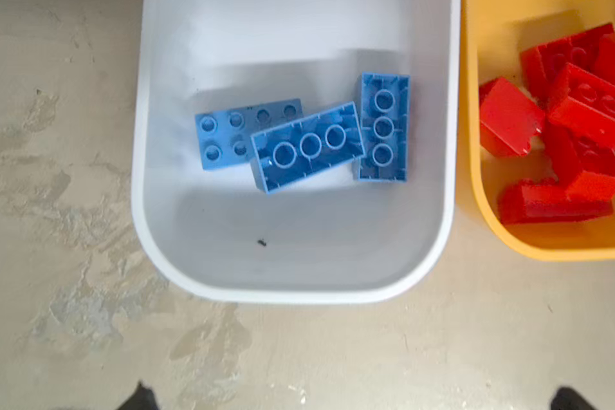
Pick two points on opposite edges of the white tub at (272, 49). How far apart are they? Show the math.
Physical size ≈ 16.2 cm
Edges: (141, 43), (458, 58)
Size in pixels = √((458 - 141)² + (58 - 43)²) = 317 px
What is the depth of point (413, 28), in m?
0.286
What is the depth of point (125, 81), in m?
0.272
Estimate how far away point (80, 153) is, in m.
0.265
